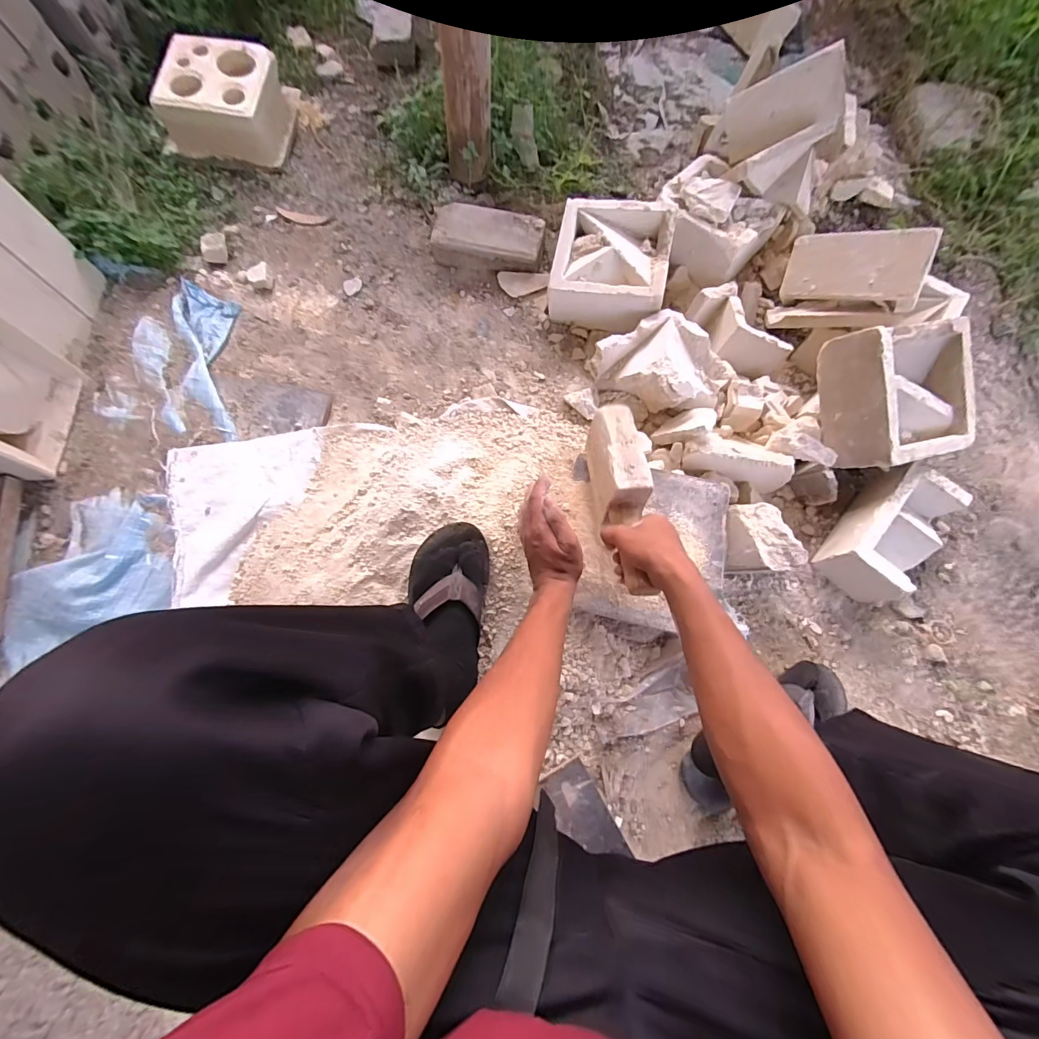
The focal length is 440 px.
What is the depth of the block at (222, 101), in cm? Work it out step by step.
Edges: (150, 106), (295, 106)
Actual span: about 32.0 cm
Apparent span = 295 - 150 = 145 px
Distance from the camera = focal length * actual span / apparent span = 440 * 32.0 / 145 = 97.1 cm
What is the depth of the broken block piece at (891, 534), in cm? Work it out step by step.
Edges: (935, 469), (846, 596)
Actual span: about 24.2 cm
Apparent span = sqrt((935 - 846)^2 + (596 - 469)^2) = 155 px
Distance from the camera = focal length * actual span / apparent span = 440 * 24.2 / 155 = 68.7 cm
